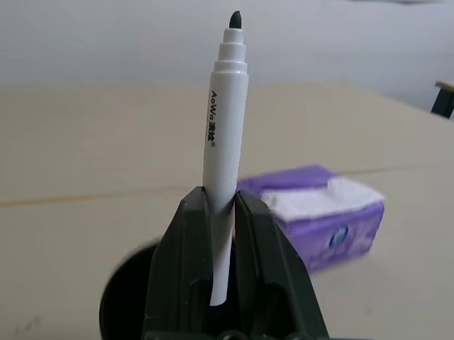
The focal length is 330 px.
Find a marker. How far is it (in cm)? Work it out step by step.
Position in the image: (229, 78)
Edge pixels: (204, 156), (239, 159)
Size in pixels = sqrt((239 - 204)^2 + (159 - 156)^2) = 35 px
True size: about 1.3 cm
Distance = focal length * true size / size in pixels = 330 * 1.3 / 35 = 12.3 cm
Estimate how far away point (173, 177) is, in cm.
43.4
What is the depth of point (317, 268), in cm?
29.8
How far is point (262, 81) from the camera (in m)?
1.11
